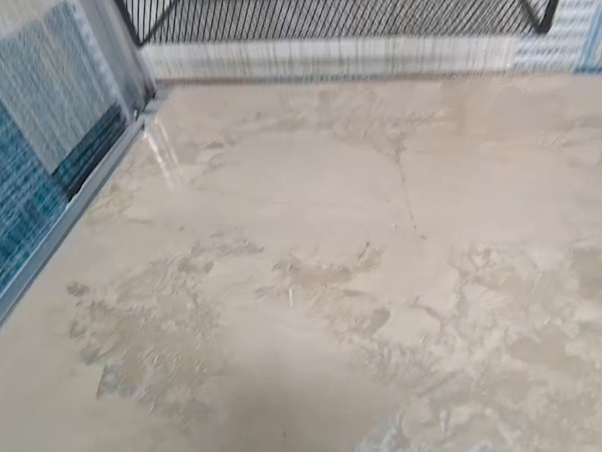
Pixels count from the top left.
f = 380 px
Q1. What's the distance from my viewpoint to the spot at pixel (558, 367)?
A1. 19.5 cm

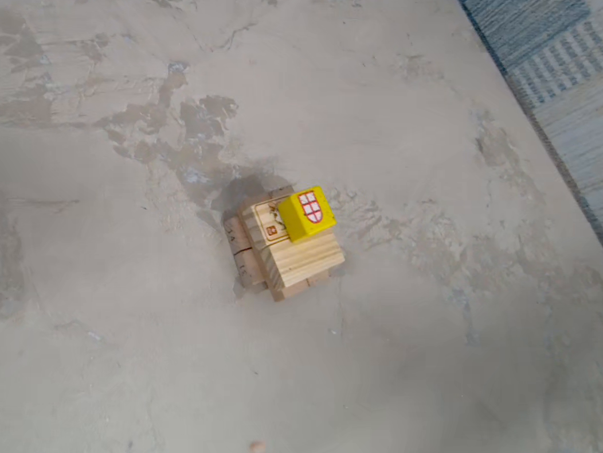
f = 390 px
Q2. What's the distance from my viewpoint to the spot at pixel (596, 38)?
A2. 62.8 cm

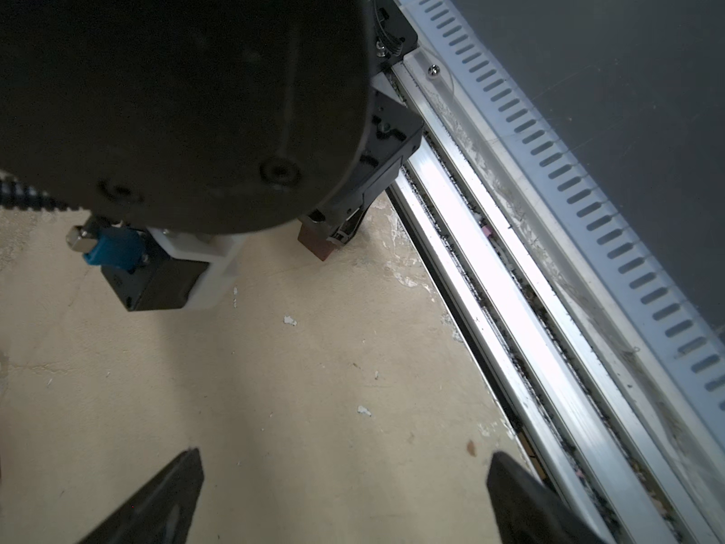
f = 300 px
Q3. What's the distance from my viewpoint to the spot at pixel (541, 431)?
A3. 20.6 cm

